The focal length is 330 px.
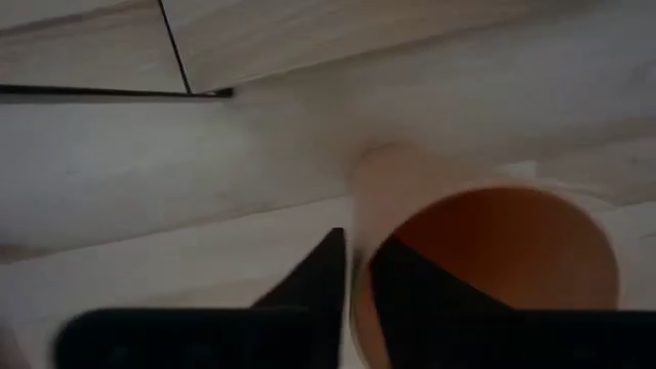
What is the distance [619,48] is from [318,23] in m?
0.187

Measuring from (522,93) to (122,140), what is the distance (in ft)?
0.834

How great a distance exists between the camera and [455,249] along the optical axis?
17.6 cm

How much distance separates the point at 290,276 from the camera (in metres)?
0.071

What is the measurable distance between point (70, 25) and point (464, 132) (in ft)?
0.804

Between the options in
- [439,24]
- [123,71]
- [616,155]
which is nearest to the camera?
[439,24]

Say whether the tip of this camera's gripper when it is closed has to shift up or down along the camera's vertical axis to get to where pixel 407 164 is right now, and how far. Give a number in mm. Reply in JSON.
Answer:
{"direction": "up", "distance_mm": 33}

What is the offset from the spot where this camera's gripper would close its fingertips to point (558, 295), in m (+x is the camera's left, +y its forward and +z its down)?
(-0.076, 0.015, 0.022)

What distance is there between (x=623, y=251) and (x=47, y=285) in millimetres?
419

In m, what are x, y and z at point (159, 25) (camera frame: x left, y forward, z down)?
(0.099, 0.191, -0.094)

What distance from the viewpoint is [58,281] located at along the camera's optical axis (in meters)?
0.237

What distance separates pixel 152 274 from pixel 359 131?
178 millimetres

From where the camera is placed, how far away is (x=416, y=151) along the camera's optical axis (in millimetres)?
215

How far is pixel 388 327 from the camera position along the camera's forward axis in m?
0.081

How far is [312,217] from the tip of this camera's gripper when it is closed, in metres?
0.120

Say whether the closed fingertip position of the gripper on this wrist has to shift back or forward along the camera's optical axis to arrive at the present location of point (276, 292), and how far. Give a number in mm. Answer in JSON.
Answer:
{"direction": "back", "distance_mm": 46}

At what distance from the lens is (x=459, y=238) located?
0.177 meters

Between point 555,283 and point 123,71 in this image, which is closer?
point 555,283

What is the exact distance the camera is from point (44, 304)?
0.794 ft

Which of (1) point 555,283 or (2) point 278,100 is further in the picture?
(2) point 278,100

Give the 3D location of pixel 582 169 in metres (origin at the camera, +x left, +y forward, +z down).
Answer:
(-0.170, 0.221, -0.012)

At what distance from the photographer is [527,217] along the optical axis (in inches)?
5.59

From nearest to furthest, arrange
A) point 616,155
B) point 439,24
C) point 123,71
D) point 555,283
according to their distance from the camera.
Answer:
1. point 555,283
2. point 439,24
3. point 123,71
4. point 616,155

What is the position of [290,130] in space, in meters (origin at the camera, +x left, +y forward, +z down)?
(0.025, 0.210, -0.036)

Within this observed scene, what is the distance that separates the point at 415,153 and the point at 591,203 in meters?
0.132

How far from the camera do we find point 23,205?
22.0 cm

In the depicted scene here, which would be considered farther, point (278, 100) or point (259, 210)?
point (259, 210)
